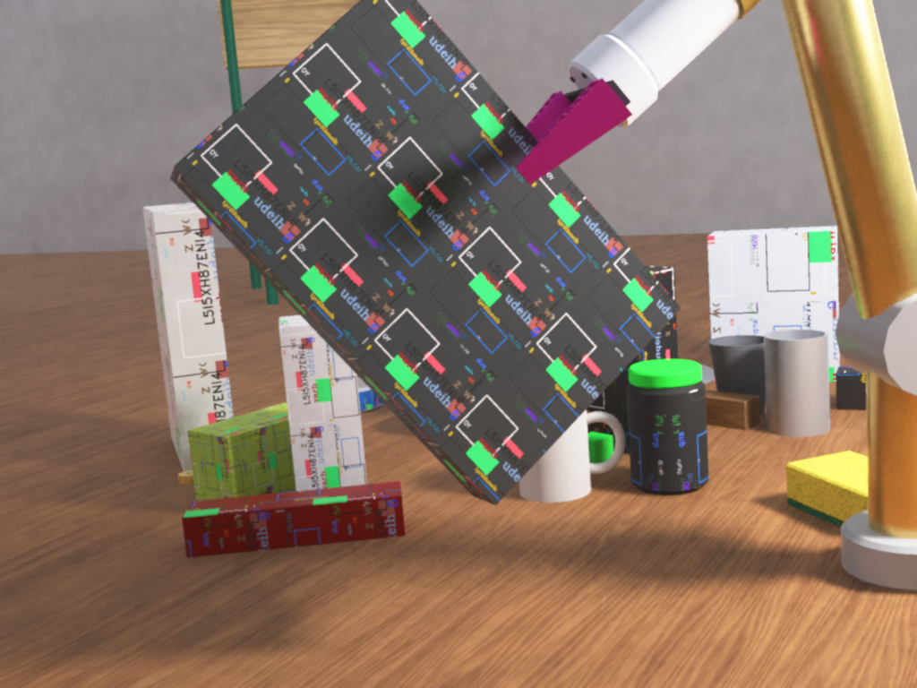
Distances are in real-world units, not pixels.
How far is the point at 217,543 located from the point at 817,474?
0.54m

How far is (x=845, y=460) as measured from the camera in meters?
1.02

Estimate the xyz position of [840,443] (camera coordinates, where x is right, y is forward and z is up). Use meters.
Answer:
(0.409, 1.211, -0.107)

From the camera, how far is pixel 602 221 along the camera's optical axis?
79.7cm

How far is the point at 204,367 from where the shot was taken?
1.27 meters

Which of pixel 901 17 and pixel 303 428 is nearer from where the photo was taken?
pixel 303 428

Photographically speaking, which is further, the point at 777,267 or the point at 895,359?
the point at 777,267

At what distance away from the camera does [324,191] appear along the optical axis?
0.74 meters

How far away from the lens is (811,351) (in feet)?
4.04

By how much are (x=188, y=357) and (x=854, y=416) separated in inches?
30.25

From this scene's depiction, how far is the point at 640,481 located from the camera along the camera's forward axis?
1094mm

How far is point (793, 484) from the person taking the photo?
3.344ft

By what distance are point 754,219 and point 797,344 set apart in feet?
8.09

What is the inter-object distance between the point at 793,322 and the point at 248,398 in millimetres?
785

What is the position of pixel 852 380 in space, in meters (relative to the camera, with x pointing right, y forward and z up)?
(0.466, 1.339, -0.043)

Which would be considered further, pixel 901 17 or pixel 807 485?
pixel 901 17

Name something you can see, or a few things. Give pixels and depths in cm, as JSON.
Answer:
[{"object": "box", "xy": [775, 283], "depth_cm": 149.6}, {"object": "block", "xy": [732, 409], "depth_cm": 130.1}]

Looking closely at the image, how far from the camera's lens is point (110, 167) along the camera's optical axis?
4.91m
